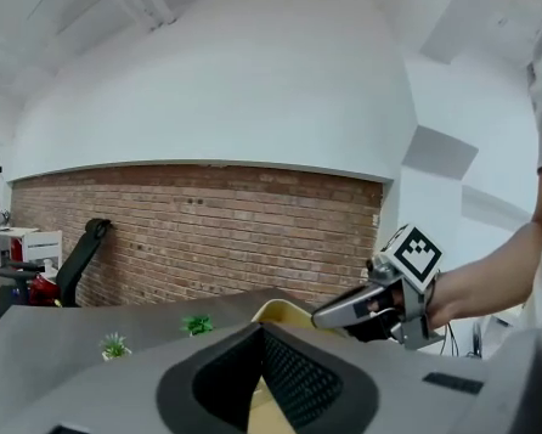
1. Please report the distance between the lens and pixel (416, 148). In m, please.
0.738
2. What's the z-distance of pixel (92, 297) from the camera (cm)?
115.4
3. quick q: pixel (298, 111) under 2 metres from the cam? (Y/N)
Y
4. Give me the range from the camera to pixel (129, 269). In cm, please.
112.0
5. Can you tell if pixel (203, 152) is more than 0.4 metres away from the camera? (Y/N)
Y
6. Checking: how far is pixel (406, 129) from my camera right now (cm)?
75.8
